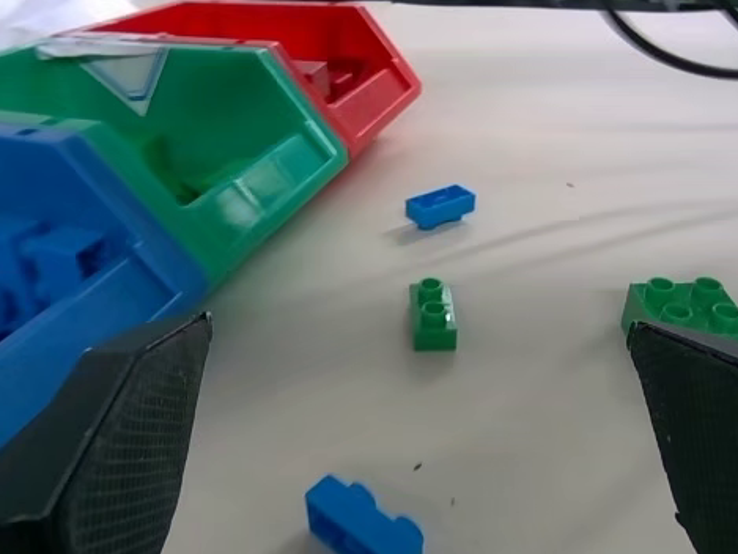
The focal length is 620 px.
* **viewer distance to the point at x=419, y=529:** 146 mm
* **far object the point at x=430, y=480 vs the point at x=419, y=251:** the point at x=419, y=251
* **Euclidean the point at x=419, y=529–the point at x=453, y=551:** 15 mm
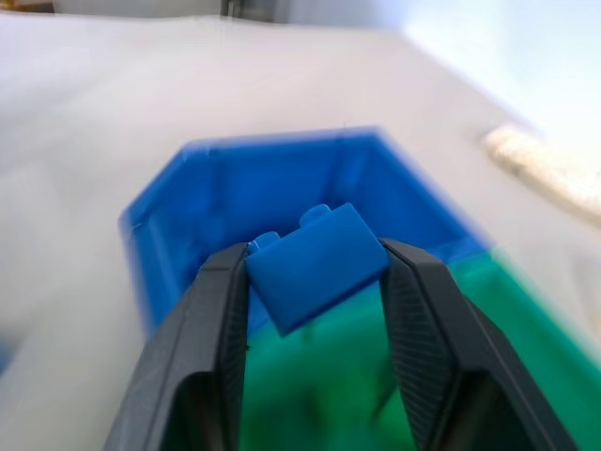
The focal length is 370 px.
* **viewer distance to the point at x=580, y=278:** 322 mm
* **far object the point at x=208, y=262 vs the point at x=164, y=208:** the point at x=164, y=208
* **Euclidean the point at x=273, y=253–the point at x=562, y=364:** 168 mm
